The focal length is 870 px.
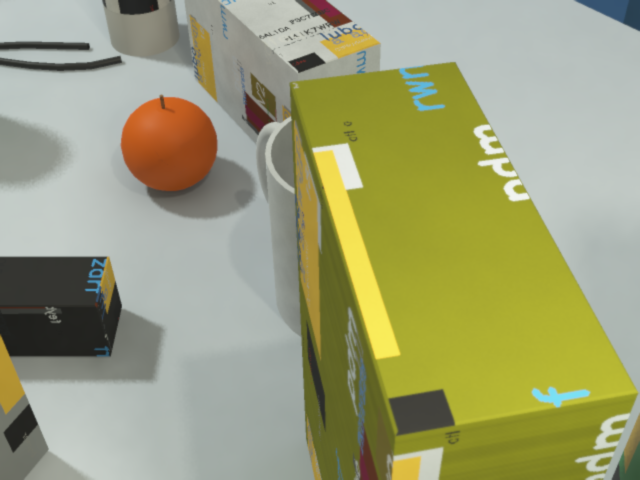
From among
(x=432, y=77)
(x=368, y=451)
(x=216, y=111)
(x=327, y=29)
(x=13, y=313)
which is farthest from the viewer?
(x=216, y=111)

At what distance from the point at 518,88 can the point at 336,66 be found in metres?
0.209

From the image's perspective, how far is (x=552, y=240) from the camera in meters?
0.252

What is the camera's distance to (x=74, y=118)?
684 millimetres

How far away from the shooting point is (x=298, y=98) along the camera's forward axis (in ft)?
0.996

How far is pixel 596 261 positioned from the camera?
0.566 metres

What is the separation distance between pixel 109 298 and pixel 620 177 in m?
0.366

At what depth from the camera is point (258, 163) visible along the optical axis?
0.543 m

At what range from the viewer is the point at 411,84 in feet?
1.013

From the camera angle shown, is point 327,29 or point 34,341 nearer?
point 34,341

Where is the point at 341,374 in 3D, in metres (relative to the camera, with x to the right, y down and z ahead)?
(0.007, 0.044, 0.288)

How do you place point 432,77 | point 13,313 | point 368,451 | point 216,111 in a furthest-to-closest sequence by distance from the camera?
point 216,111
point 13,313
point 432,77
point 368,451

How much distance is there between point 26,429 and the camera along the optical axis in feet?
1.458

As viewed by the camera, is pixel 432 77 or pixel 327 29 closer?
pixel 432 77

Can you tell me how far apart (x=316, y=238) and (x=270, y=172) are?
16.1 centimetres

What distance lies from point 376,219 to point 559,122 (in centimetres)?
45.3

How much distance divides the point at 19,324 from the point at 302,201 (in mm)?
242

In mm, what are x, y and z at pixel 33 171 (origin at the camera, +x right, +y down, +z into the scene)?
(-210, -50, 639)

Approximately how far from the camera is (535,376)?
218 millimetres

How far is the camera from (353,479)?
0.297 metres

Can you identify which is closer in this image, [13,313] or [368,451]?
[368,451]

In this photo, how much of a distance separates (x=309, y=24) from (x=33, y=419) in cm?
30.7

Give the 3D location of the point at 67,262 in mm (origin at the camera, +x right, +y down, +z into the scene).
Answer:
(-147, 13, 506)
